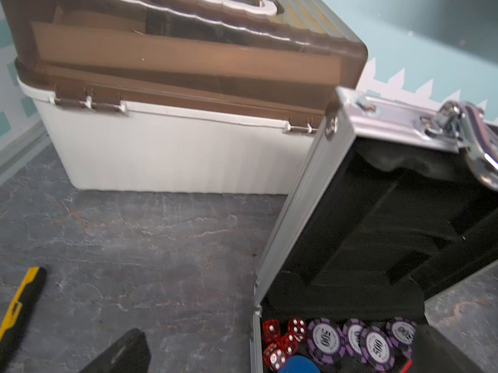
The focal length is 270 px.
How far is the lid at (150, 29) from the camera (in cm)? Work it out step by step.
True span: about 29.7 cm
Endpoints: (5, 12), (366, 56)
Span in the image = sqrt((366 - 5)^2 + (56 - 12)^2) = 364 px
Distance from the camera = focal length * true span / span in the image = 270 * 29.7 / 364 = 22.0 cm
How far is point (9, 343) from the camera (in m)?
0.208
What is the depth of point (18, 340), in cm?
22.1
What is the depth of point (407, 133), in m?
0.122
